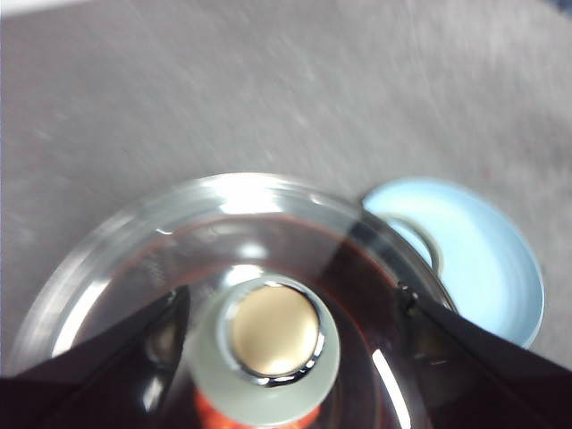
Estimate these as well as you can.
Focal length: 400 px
Tell me whether point 276,386 is closer to the camera than point 207,111. (yes/no) yes
Find the depth of point 105,154. Answer in cm. 43
Is the camera more than 49 centimetres away from point 195,184? (yes/no) no
Point 394,278 is how far from the camera? Answer in cm. 26
Point 46,115 or point 98,310: which one is nearer the camera? point 98,310
What's the spatial distance between point 105,154 and point 276,386? Answer in cm. 36
Measure point 46,115 to point 207,111, straight line. Answer in cm. 17
